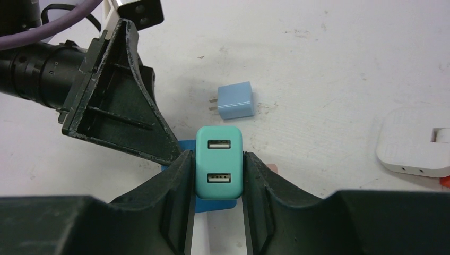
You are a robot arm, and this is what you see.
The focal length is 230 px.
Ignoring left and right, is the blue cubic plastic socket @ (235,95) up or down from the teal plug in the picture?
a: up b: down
a
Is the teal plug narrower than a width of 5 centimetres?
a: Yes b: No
a
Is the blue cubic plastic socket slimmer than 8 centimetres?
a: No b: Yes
b
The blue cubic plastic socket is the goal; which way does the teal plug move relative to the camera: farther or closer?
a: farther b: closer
a
